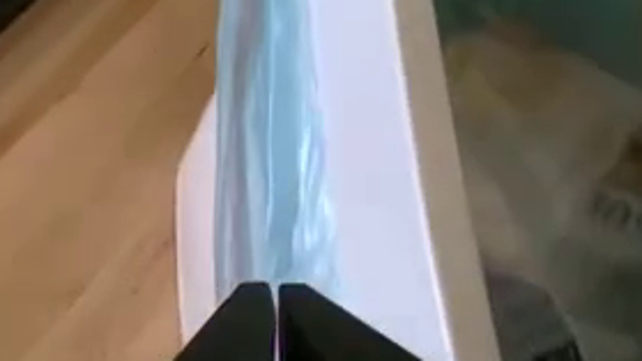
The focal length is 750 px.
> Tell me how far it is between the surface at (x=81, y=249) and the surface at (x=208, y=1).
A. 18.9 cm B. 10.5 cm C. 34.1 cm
A. 18.9 cm
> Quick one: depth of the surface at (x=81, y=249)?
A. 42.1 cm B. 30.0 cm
A. 42.1 cm
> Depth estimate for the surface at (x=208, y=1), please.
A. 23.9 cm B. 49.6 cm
B. 49.6 cm
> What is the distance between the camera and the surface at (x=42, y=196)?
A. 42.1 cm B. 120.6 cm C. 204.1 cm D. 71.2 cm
A. 42.1 cm
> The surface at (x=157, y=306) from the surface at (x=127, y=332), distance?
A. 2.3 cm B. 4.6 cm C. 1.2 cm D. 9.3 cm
A. 2.3 cm
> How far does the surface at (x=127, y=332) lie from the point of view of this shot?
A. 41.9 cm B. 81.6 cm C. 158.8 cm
A. 41.9 cm
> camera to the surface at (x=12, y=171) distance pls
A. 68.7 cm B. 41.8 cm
B. 41.8 cm
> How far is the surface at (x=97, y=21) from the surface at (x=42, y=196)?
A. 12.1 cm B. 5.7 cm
A. 12.1 cm
